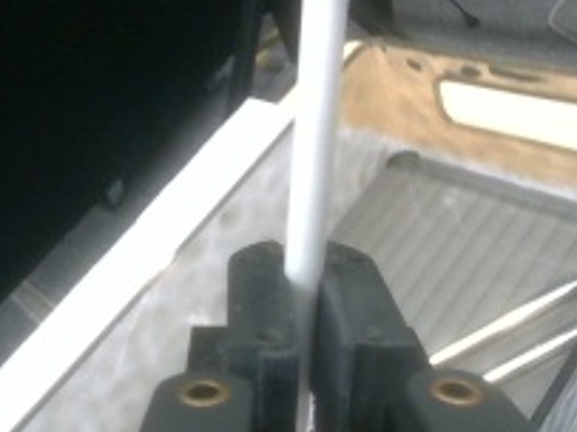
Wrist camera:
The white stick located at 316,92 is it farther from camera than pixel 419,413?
yes
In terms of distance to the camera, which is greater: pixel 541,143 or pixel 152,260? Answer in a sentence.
When pixel 541,143 and pixel 152,260 are compared by camera distance, the farther is pixel 152,260.
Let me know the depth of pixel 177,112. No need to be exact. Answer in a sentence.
The distance between the lens and pixel 177,112 is 145 centimeters.
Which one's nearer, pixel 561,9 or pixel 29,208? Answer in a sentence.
Of pixel 561,9 and pixel 29,208, the one in front from the camera's view is pixel 29,208.
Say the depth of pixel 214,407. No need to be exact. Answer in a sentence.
Measured from the camera, pixel 214,407 is 7 centimeters away.
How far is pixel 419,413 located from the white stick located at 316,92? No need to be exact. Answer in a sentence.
The distance separating pixel 419,413 and the white stick located at 316,92 is roughly 5 centimeters.
